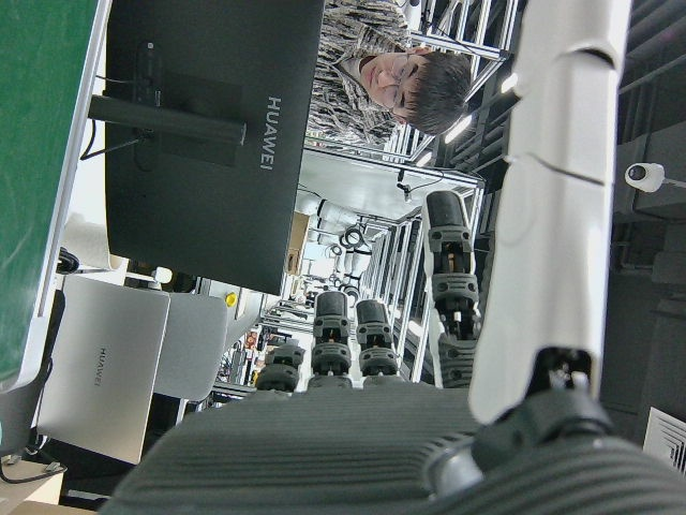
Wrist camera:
Out of the spot at pixel (137, 395) and the spot at pixel (445, 293), closest to the camera is the spot at pixel (445, 293).
The camera sees the spot at pixel (453, 335) at a depth of 17.5 cm.
Of the spot at pixel (306, 94) and the spot at pixel (62, 396), the one farther from the camera is the spot at pixel (62, 396).
By my estimate, the spot at pixel (519, 117) is 8.5 cm from the camera.
The image puts the spot at pixel (467, 495) at a depth of 6.6 cm.
